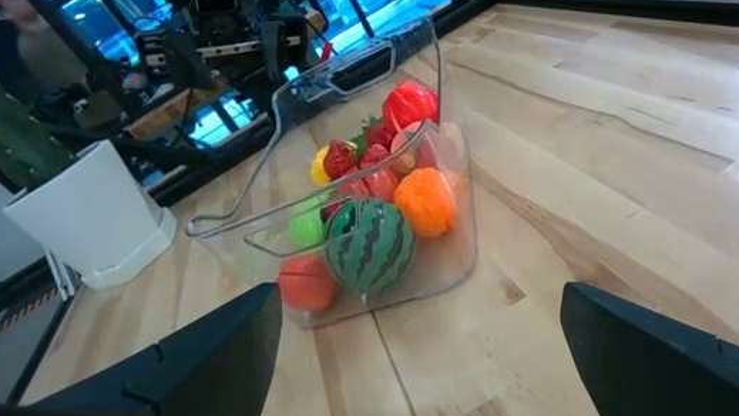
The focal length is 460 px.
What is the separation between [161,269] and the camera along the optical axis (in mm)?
548

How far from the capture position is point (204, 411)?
0.068 m

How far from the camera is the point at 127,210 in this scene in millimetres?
564

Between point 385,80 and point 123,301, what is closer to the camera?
point 123,301

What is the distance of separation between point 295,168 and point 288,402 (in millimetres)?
350

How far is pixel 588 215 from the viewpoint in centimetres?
28.4

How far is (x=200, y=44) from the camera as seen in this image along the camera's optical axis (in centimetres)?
51.3

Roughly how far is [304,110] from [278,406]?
1.703 feet

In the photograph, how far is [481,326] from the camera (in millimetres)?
260

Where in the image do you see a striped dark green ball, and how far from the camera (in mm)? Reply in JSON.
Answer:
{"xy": [369, 247], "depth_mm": 287}

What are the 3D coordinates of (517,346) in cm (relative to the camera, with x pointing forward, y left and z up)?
(23.9, -7.8, -7.3)

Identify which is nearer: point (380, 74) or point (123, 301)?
point (123, 301)

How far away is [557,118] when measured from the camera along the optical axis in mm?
386

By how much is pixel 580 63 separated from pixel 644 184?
205 mm

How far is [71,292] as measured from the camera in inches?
24.72

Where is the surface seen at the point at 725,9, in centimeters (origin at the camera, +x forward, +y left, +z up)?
(36.7, -29.0, 16.2)

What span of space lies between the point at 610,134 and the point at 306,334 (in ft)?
0.870

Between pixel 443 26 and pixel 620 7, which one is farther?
pixel 443 26
